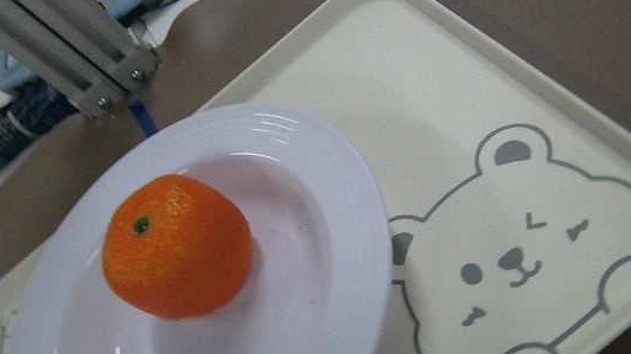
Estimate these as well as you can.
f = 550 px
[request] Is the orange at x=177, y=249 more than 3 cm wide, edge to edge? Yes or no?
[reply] Yes.
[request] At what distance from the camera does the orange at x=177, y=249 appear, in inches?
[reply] About 9.7 in.
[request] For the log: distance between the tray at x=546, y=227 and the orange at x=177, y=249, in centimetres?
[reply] About 16.4 cm.
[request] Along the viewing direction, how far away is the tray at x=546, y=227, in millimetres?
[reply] About 238 mm.
